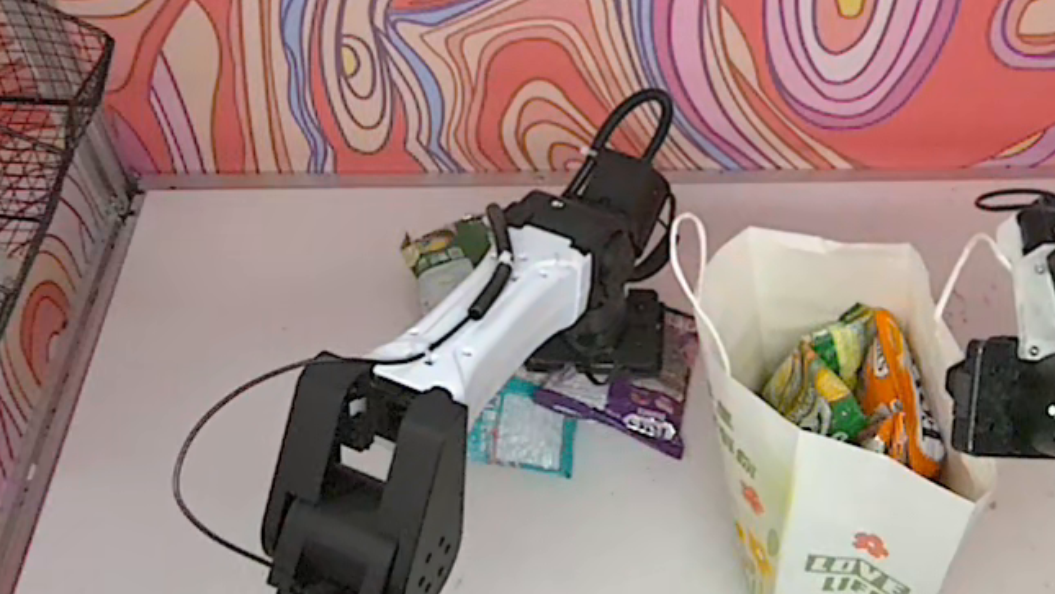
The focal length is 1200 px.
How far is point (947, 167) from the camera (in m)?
1.272
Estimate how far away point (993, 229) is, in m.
0.711
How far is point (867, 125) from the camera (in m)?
1.237
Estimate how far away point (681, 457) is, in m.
1.011
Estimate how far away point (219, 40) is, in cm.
114.7
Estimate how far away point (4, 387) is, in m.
1.060
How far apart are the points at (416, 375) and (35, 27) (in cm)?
45.0
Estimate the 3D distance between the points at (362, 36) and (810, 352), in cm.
56.4
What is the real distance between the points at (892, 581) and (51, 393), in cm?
79.1
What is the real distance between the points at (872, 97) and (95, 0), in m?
0.747
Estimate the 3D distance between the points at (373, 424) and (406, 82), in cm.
61.0
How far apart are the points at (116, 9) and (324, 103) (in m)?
0.205
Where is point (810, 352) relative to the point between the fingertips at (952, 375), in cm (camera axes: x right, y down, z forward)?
-7.7, -1.0, 10.1
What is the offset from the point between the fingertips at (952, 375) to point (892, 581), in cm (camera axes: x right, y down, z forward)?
-3.1, 14.1, 3.8
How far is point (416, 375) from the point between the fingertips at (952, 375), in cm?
34.5
